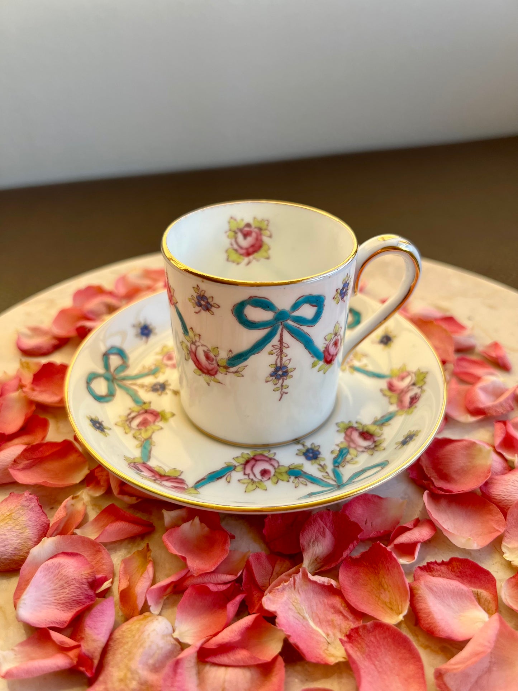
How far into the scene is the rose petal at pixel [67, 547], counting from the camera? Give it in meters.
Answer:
From the lens, the rose petal at pixel [67, 547] is about 0.177 meters away.
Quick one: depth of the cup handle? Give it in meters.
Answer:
By my estimate, the cup handle is 0.209 meters from the camera.
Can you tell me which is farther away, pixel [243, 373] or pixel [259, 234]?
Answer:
Between pixel [259, 234] and pixel [243, 373], the one that lies farther from the camera is pixel [259, 234].
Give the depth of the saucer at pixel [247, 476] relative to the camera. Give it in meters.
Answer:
By my estimate, the saucer at pixel [247, 476] is 0.192 meters from the camera.
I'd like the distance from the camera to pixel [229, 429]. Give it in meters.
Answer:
The distance between the lens and pixel [229, 429] is 0.201 meters.
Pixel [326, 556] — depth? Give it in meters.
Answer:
The distance between the lens and pixel [326, 556] is 0.175 meters.
